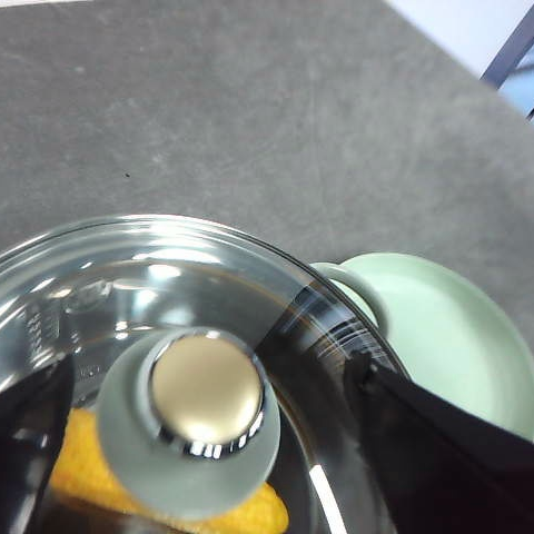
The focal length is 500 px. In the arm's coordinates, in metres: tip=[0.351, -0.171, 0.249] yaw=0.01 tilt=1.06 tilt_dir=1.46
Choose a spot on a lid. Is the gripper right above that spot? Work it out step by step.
Lid: pixel (161, 295)
Spot straight below the gripper: (185, 429)
Error right in the picture ≈ -0.004 m
Error up in the picture ≈ 0.113 m
Picture right, in the arm's axes = (cos(yaw), sin(yaw)) = (cos(0.01), sin(0.01)) = (1.000, 0.010)
Picture up, in the arm's axes = (-sin(yaw), cos(yaw)) = (-0.010, 1.000)
Move = error right × picture right + error up × picture up = -0.004 × (1.000, 0.010) + 0.113 × (-0.010, 1.000) = (-0.005, 0.113) m
Goal = tip + move = (0.351, -0.171) + (-0.005, 0.113) = (0.346, -0.058) m
Length of the move = √((-0.005)² + 0.113²) = 0.113 m
Lined up (within 0.02 m)? 0.113 ≥ 0.02, so no
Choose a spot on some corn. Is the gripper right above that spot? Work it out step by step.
Corn: pixel (82, 477)
Spot straight below the gripper: (185, 429)
Error right in the picture ≈ -0.033 m
Error up in the picture ≈ 0.011 m (as if seen from straight overhead; perspective puts the point's pixel below the landing spot)
Picture right, in the arm's axes = (cos(yaw), sin(yaw)) = (cos(0.01), sin(0.01)) = (1.000, 0.010)
Picture up, in the arm's axes = (-sin(yaw), cos(yaw)) = (-0.010, 1.000)
Move = error right × picture right + error up × picture up = -0.033 × (1.000, 0.010) + 0.011 × (-0.010, 1.000) = (-0.033, 0.011) m
Goal = tip + move = (0.351, -0.171) + (-0.033, 0.011) = (0.318, -0.160) m
Length of the move = √((-0.033)² + 0.011²) = 0.035 m
Lined up (within 0.02 m)? 0.035 ≥ 0.02, so no
